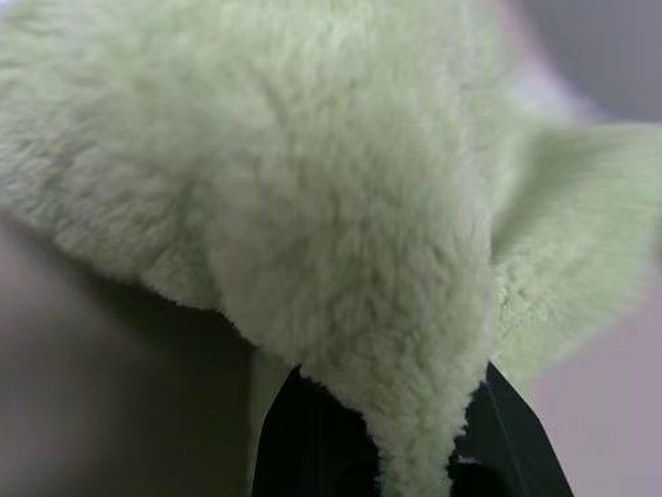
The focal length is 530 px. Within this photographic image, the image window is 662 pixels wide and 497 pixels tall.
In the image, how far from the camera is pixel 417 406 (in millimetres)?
59

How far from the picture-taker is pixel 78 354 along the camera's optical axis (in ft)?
0.341

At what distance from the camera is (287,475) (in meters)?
0.057

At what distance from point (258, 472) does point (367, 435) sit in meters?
0.013

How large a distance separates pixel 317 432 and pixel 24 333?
0.069 meters

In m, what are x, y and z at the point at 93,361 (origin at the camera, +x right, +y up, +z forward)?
(-0.049, -0.023, 0.105)

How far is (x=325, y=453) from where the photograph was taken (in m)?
0.060

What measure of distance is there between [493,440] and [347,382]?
0.061ft

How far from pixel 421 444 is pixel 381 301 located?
17 millimetres

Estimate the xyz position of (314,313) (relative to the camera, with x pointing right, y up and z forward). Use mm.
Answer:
(-2, -8, 62)

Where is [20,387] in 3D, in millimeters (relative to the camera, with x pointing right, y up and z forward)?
(-60, -27, 97)

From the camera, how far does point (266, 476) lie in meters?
0.057

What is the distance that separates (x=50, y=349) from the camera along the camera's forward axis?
0.101m

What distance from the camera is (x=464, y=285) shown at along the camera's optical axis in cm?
5.9

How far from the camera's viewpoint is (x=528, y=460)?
6.0 cm

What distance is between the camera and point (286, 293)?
0.063m
